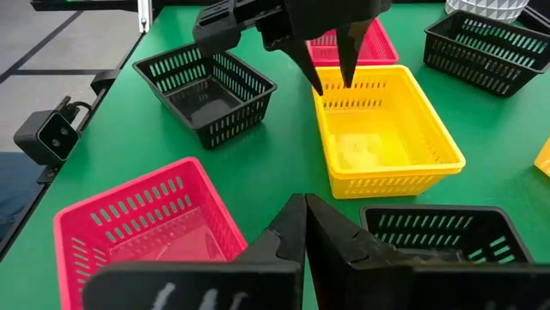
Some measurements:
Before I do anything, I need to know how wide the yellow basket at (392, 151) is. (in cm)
11.0cm.

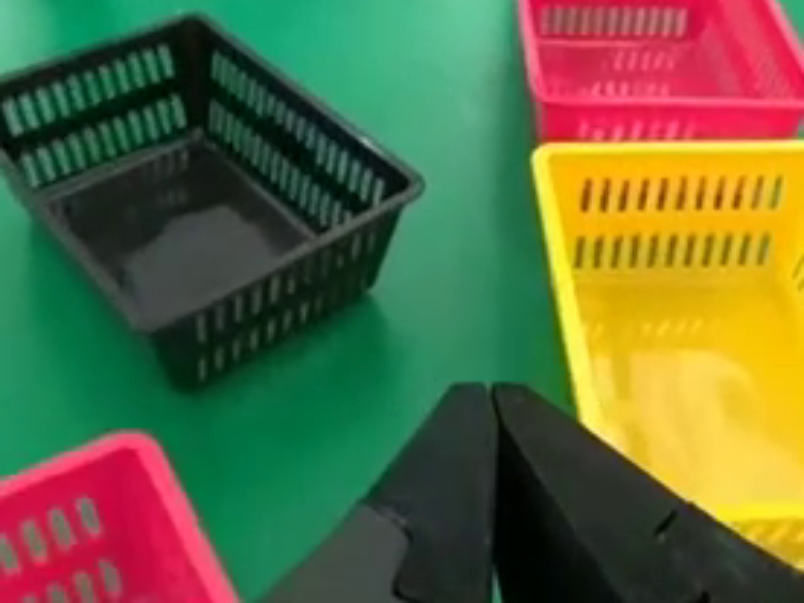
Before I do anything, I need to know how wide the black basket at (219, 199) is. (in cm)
10.6cm.

